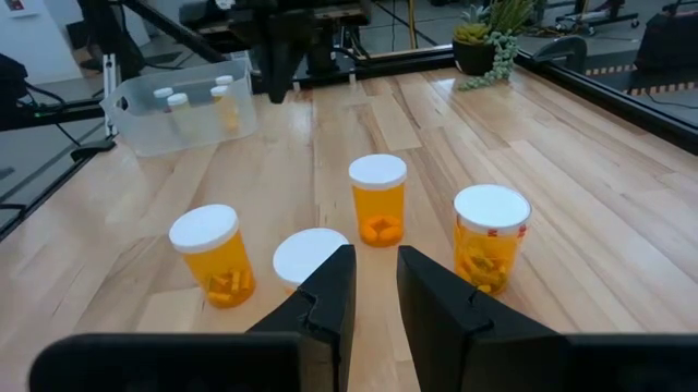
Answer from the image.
Input: Before the grasp: does the orange medicine bottle @ (380, 201) fit within a 6.4cm grip aperture? Return a boolean.
Output: true
Input: What's the span of the orange medicine bottle @ (380, 201) along its longest direction?
Output: about 7.7cm
